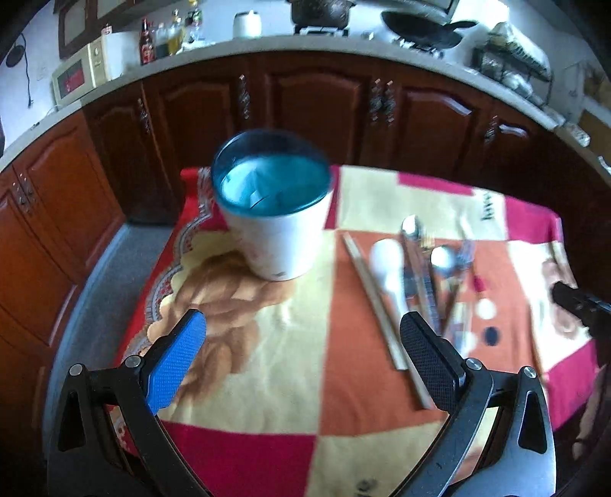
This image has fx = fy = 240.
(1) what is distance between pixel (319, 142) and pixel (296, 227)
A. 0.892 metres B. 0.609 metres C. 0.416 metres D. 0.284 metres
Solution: B
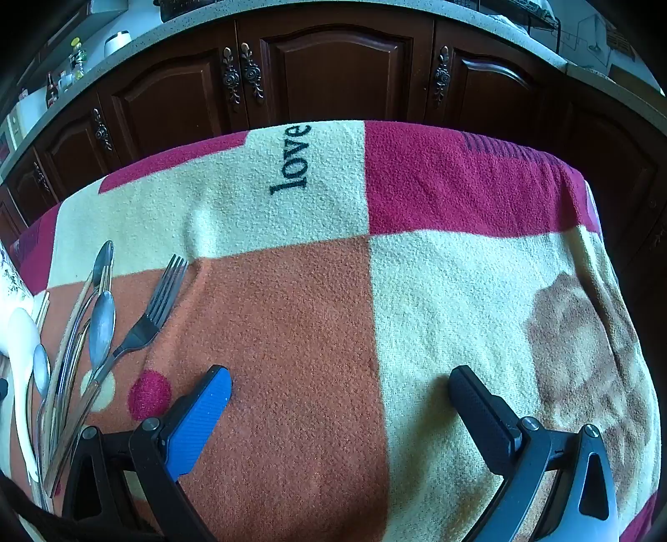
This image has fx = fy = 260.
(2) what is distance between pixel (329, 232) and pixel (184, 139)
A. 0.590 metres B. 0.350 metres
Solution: A
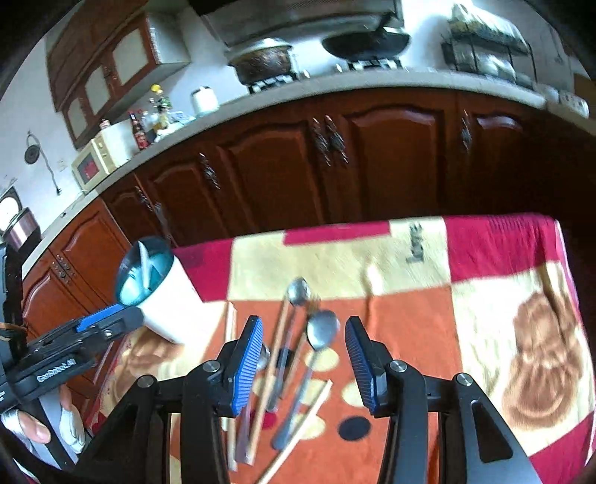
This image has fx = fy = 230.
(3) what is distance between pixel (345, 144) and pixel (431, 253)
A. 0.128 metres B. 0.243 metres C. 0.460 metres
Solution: C
